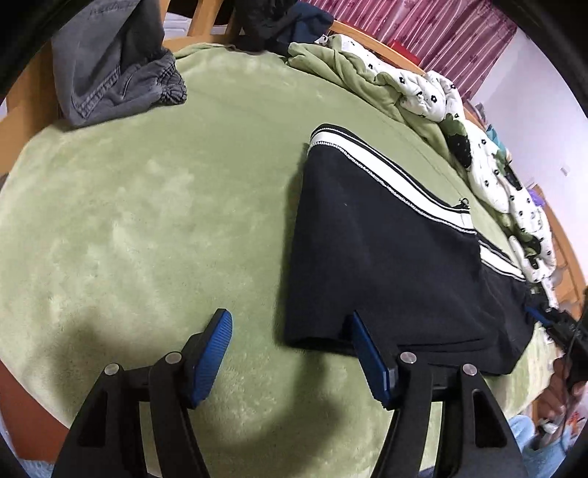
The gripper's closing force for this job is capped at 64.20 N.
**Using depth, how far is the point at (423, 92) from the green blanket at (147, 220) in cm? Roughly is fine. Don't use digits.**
Eighty-five centimetres.

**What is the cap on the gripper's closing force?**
64.20 N

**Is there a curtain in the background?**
Yes, there is.

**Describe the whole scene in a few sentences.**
A dark garment with white stripes lies partly folded on a bed covered in light green fabric. Other clothes and a bunched black, white and green cloth lie around the edges of the bed, with a pinkish-purple curtain behind. Black gripper fingers with blue tips reach in from the bottom and right edges of the view.

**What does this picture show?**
Black grippers with blue tips are near a dark, white-striped piece of clothing on a green-covered bed.

